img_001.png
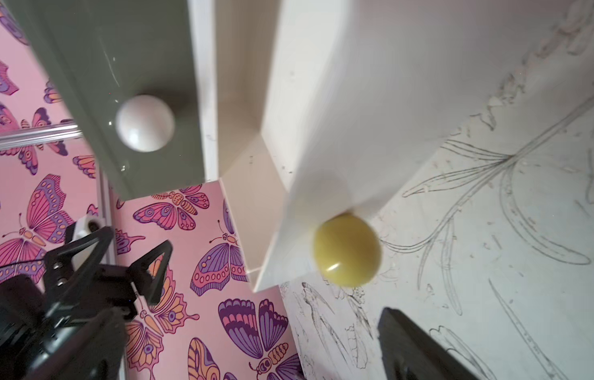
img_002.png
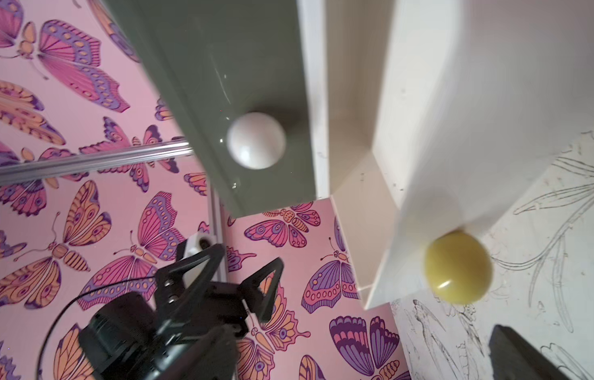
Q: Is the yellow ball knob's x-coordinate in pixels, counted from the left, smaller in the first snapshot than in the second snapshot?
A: yes
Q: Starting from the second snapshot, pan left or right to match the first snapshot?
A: right
